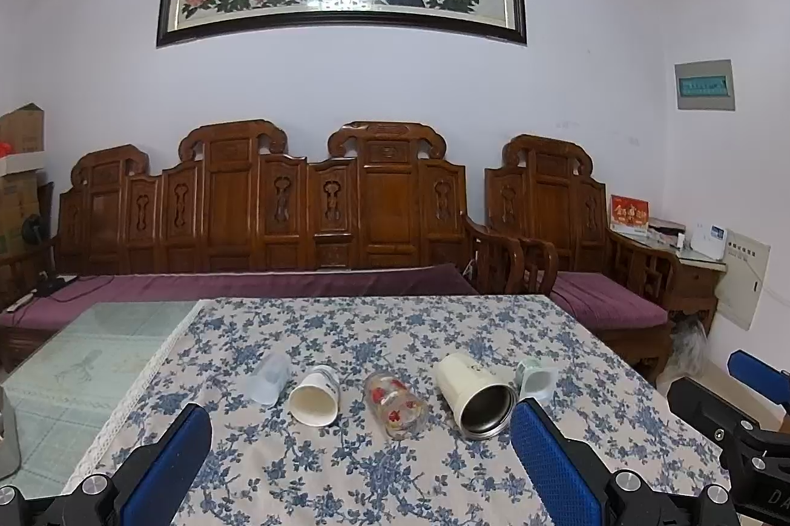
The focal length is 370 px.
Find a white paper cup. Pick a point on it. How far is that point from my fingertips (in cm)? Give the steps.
Where the fingertips would meet: pixel (361, 396), depth ≈ 13.1 cm
White paper cup: pixel (313, 400), depth ≈ 51.1 cm
Forward = object depth - fingertip depth = 51.1 - 13.1 = 38.0 cm
Right of the fingertips ≈ -6.8 cm
Down from the fingertips ≈ 10.8 cm
Straight-line distance = √(forward² + right² + down²) = √(38.0² + (-6.8)² + 10.8²) = 40.1 cm
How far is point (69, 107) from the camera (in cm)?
138.9
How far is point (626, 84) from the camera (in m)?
1.433
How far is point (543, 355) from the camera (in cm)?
70.5
